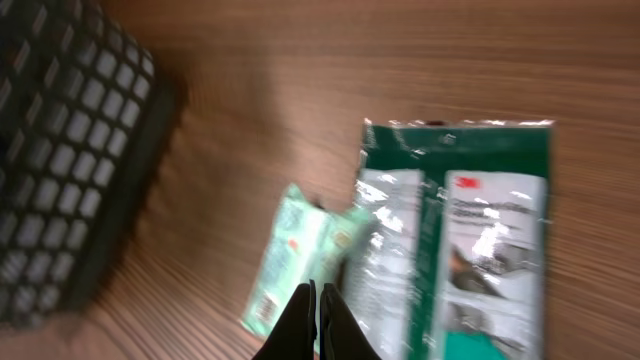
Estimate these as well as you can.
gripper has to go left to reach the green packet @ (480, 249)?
no
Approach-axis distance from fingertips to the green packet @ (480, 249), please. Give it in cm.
11.4
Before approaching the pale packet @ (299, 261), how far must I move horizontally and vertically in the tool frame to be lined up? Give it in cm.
1.4 to the left and 8.8 down
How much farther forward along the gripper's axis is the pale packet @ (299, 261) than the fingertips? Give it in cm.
12.7
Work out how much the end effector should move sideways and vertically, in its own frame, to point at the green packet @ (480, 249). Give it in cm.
11.4 to the right and 6.7 down
